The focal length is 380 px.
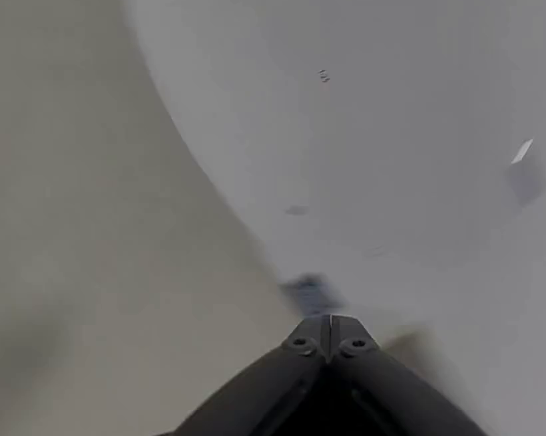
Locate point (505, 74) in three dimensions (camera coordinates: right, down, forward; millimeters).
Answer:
(790, -474, 1050)

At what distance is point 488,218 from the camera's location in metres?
1.227

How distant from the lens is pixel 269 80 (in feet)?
3.539

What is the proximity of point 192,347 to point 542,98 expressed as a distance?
1351 mm

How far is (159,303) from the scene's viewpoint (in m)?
0.558

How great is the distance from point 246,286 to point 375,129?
0.616 meters

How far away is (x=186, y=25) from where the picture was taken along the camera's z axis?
1023mm

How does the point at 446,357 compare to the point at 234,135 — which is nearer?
the point at 234,135

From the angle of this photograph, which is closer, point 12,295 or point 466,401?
point 12,295

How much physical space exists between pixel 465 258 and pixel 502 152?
0.418 m

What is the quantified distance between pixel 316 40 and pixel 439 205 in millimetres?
688

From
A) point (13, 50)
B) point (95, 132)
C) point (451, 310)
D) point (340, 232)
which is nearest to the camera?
point (13, 50)

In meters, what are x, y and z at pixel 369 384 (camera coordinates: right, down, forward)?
(0.020, 0.038, 0.078)

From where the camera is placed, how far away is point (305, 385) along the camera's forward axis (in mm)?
84

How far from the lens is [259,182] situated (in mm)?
1184

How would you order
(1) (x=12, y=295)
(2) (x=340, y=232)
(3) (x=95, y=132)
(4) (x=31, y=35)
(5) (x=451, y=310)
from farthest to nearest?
(5) (x=451, y=310) > (2) (x=340, y=232) > (3) (x=95, y=132) > (4) (x=31, y=35) > (1) (x=12, y=295)

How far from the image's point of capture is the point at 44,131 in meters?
0.445

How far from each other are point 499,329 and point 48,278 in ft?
5.325

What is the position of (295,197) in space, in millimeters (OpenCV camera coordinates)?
(70, -66, 1200)

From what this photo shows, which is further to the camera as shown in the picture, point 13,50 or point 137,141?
point 137,141

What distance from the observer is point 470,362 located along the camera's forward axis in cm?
144.1

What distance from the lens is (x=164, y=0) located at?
99.5 centimetres

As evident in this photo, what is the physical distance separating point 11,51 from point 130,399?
0.457 meters
